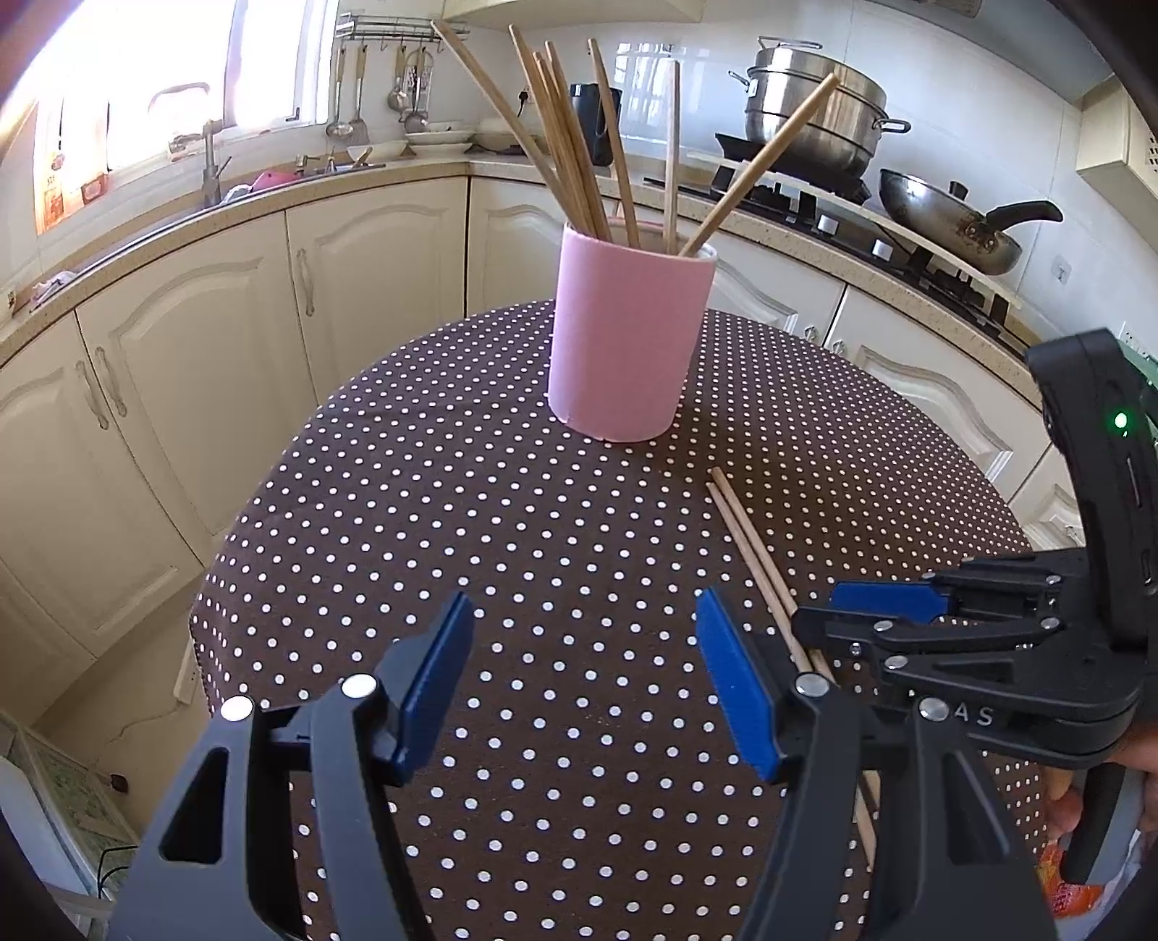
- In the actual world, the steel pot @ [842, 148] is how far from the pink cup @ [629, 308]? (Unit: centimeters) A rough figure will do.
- About 78cm apart.
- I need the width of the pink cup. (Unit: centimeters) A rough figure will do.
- Approximately 8cm.
